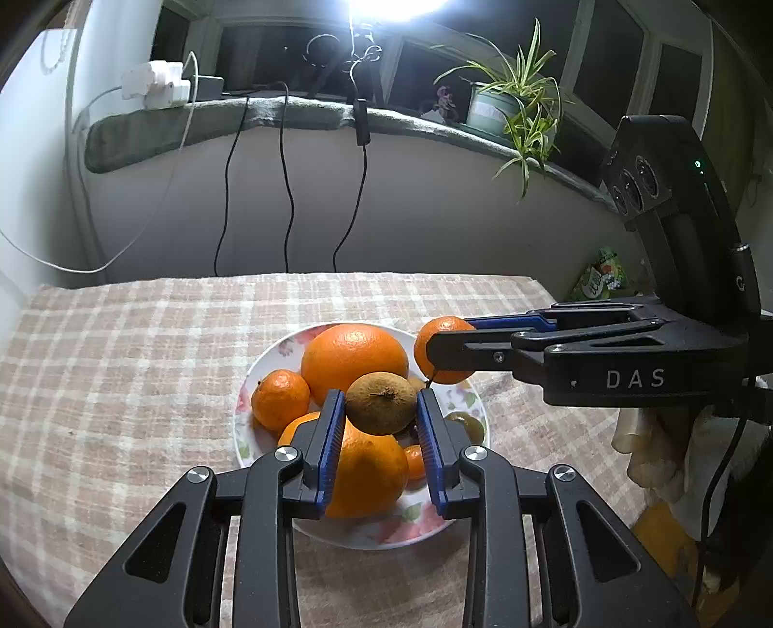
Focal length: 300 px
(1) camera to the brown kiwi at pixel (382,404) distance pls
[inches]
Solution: Depth: 4.4 in.
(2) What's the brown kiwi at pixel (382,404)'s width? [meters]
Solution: I'd estimate 0.029 m.
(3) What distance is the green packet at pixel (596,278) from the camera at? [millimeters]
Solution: Maybe 670 mm.
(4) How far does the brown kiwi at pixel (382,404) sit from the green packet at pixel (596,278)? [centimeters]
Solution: That's roughly 83.8 cm.
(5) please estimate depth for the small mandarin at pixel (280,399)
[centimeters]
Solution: 16.3 cm, roughly.
